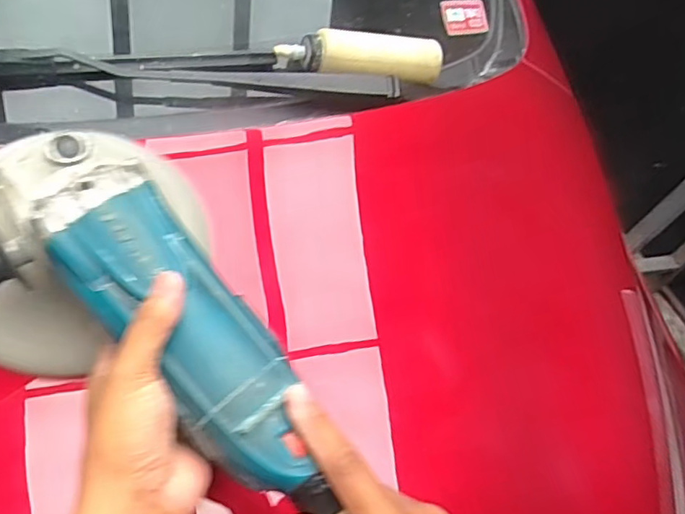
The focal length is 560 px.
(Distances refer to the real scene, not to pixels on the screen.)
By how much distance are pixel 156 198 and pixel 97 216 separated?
0.04m

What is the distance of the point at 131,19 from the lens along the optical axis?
65.77 inches

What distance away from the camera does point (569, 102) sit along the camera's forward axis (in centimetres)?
74.5

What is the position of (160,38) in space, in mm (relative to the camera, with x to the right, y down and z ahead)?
(-573, -679, 1723)

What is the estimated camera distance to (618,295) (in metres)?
0.63

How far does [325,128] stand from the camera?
621 mm

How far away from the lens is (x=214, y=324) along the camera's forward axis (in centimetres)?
32.6

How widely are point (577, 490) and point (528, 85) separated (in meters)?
0.45

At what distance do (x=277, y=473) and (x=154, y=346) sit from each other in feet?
0.32

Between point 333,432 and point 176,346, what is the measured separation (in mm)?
101

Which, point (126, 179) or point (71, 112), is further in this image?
point (71, 112)

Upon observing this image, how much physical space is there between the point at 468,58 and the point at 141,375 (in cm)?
67.6

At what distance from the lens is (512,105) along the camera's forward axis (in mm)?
680

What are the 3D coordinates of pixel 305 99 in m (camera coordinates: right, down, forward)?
(-0.048, -0.185, 0.676)

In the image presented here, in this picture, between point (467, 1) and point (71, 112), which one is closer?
point (71, 112)

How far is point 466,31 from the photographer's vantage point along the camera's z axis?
2.698ft

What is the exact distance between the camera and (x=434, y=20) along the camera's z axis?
79.2cm

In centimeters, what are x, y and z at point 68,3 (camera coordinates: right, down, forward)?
(-79.9, -73.9, 157.3)

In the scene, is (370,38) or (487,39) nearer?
(370,38)

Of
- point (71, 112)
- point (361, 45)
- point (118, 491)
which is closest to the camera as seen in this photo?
point (118, 491)

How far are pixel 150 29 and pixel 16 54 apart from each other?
129.3 cm

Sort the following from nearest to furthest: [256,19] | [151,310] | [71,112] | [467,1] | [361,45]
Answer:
[151,310] < [71,112] < [361,45] < [467,1] < [256,19]

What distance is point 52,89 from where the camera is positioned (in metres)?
0.57
